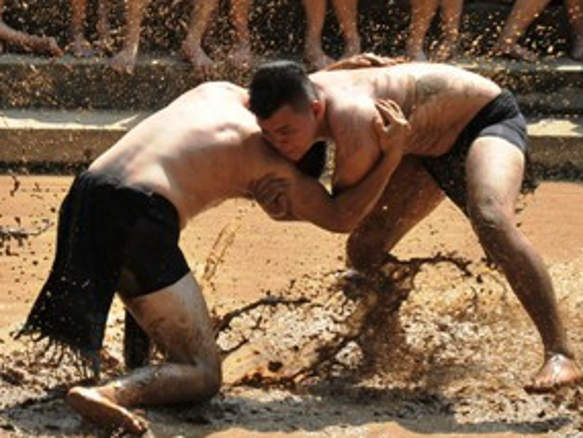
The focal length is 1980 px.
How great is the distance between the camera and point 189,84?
10.1 metres

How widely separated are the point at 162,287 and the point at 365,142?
2.59ft

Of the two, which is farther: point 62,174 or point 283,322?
point 62,174

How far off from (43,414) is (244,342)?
0.87m

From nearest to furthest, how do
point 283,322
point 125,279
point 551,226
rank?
1. point 125,279
2. point 283,322
3. point 551,226

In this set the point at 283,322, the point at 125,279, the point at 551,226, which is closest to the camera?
the point at 125,279

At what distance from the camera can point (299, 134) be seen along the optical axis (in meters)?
6.02

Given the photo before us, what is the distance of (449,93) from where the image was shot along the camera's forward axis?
663cm

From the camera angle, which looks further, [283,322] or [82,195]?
[283,322]

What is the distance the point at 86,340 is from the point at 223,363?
3.28 feet

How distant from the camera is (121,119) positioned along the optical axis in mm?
9779

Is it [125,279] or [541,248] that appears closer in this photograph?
[125,279]

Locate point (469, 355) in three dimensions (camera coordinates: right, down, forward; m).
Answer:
(0.62, 0.48, 6.93)

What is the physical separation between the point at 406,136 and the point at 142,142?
2.86ft

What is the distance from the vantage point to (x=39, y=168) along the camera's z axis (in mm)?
9559

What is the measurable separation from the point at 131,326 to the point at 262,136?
0.77 meters

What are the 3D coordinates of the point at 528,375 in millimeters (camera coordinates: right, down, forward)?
(803, 530, 6702)

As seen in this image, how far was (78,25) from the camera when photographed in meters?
10.2

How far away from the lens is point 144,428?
5.79 meters

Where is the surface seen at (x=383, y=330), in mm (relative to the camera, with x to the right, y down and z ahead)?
(321, 389, 6899)

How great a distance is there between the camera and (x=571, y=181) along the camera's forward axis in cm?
967

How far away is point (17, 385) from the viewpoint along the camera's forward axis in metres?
6.36

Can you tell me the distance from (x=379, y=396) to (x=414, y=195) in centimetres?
77
